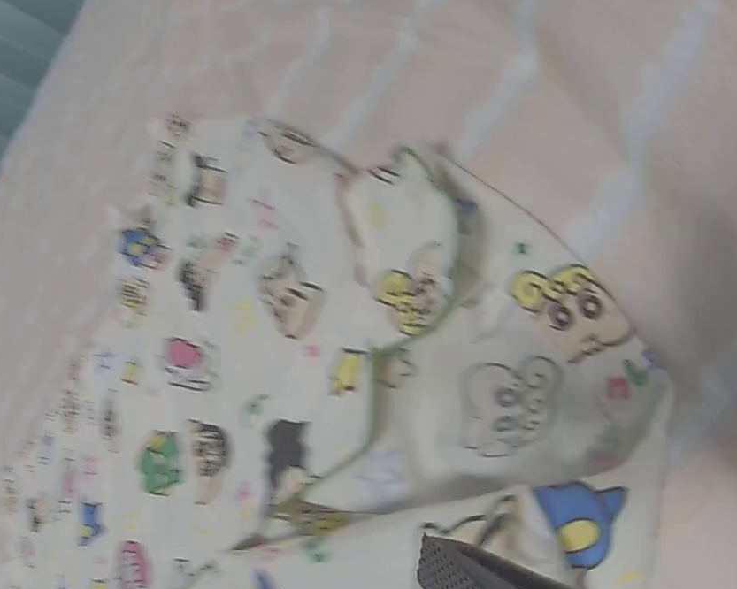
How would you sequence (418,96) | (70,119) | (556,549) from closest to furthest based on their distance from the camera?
(556,549), (418,96), (70,119)

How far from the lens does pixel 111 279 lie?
0.401 m

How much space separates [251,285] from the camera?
10.99 inches

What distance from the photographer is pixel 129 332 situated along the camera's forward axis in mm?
353

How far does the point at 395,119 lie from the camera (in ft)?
0.872

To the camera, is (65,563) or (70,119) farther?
(70,119)

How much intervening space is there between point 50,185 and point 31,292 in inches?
7.77

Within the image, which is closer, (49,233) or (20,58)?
(49,233)

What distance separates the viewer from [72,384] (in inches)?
15.06

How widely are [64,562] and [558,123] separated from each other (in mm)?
504

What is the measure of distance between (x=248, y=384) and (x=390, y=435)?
9.8cm

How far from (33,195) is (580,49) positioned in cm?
84.4

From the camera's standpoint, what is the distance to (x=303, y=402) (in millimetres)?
234

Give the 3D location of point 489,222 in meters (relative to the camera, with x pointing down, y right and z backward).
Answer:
(-0.032, 0.056, -0.217)

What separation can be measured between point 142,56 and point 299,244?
1.548ft

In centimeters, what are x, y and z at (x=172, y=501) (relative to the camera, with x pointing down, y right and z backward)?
(14.5, -12.8, -27.9)

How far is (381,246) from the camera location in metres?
0.231

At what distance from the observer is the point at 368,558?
0.553 ft

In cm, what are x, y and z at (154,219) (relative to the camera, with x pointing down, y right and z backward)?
(-7.0, -18.6, -37.7)

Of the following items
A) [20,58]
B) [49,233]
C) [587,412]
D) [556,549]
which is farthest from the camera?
[20,58]

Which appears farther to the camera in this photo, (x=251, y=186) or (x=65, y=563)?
(x=65, y=563)

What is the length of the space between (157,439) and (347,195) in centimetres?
22.1

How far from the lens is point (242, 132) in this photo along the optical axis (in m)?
0.303
